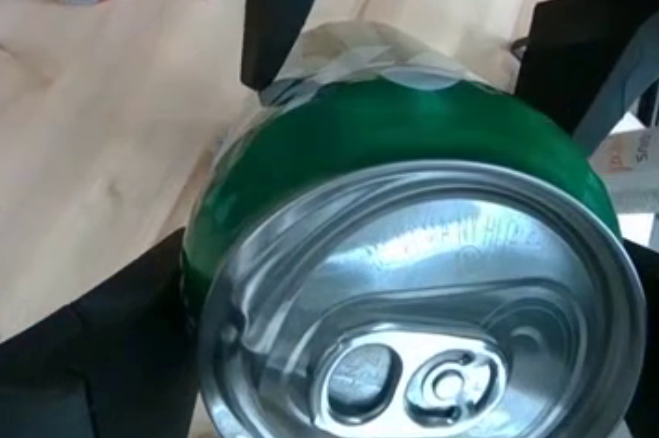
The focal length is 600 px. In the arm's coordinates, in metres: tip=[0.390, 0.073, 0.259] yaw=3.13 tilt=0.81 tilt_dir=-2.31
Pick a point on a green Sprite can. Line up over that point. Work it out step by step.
Green Sprite can: pixel (413, 292)
Spot straight below the gripper: (101, 281)
Gap right in the image ~ -0.026 m (as if seen from straight overhead; perspective puts the point's pixel right of the landing spot)
Gap up in the image ~ -0.005 m
Image right, in the arm's axes = (cos(yaw), sin(yaw)) = (cos(3.13), sin(3.13)) = (-1.000, 0.012)
Image up, in the arm's axes = (-sin(yaw), cos(yaw)) = (-0.012, -1.000)
Move = gap right * image right + gap up * image up = -0.026 * (-1.000, 0.012) + (-0.005) * (-0.012, -1.000) = (0.026, 0.005) m
New position = tip + move = (0.390, 0.073) + (0.026, 0.005) = (0.416, 0.078) m
Distance to move = sqrt(0.026**2 + 0.005**2) = 0.026 m
Lined up to begin with (within 0.02 m)? 0.026 >= 0.02, so no
